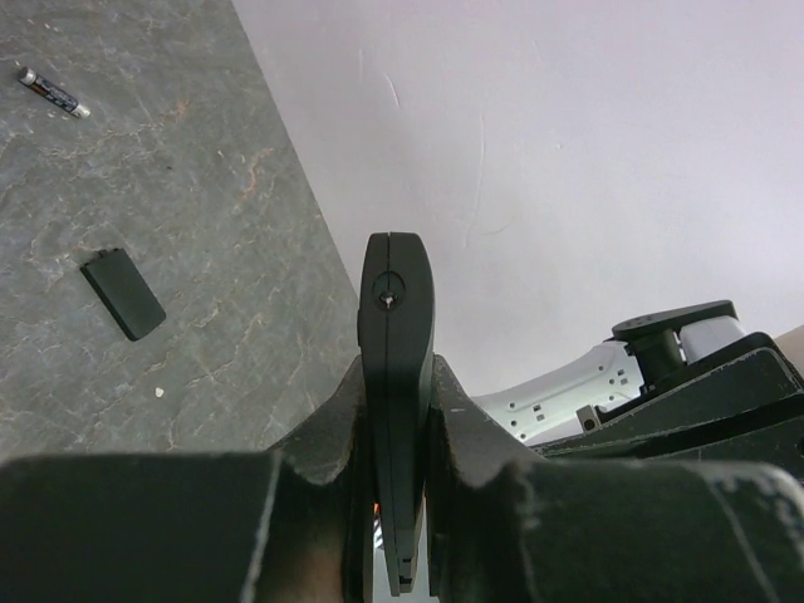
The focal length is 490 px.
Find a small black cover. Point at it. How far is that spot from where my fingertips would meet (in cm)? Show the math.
Where the fingertips would meet: at (402, 367), depth ≈ 14.9 cm
Small black cover: at (113, 275), depth ≈ 31.6 cm
Ahead = object depth − fingertip depth = 31.6 − 14.9 = 16.7 cm
Right of the fingertips ≈ -18.9 cm
Down from the fingertips ≈ -3.7 cm
Distance = √(ahead² + right² + down²) = √(16.7² + (-18.9)² + (-3.7)²) = 25.5 cm
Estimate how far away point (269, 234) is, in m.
0.560
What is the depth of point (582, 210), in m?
0.755
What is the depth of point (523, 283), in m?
0.797
